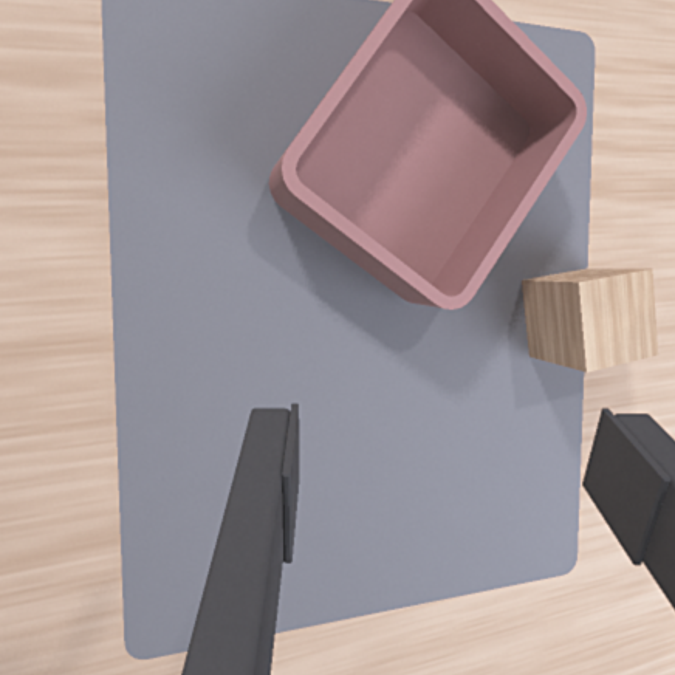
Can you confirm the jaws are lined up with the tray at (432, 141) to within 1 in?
No
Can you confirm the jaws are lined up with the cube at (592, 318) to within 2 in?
No
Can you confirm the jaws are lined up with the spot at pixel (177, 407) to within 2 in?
No
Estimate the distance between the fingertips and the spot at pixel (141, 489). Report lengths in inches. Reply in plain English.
Around 9.0 in to the spot at pixel (141, 489).
